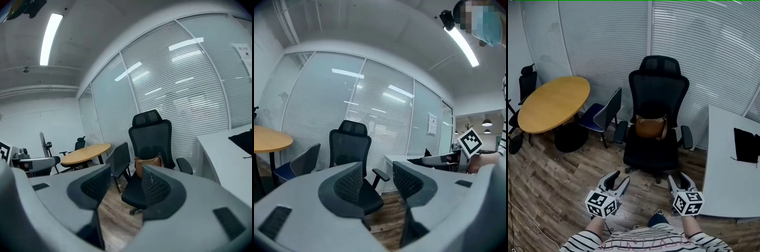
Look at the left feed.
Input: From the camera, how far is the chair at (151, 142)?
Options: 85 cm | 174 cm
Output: 85 cm
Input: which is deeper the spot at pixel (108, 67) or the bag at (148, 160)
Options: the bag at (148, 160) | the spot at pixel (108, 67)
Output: the spot at pixel (108, 67)
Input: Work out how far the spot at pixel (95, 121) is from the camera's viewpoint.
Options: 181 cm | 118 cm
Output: 181 cm
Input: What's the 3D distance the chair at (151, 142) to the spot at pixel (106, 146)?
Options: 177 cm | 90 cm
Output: 90 cm
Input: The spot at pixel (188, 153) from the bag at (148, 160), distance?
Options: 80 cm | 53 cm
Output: 53 cm
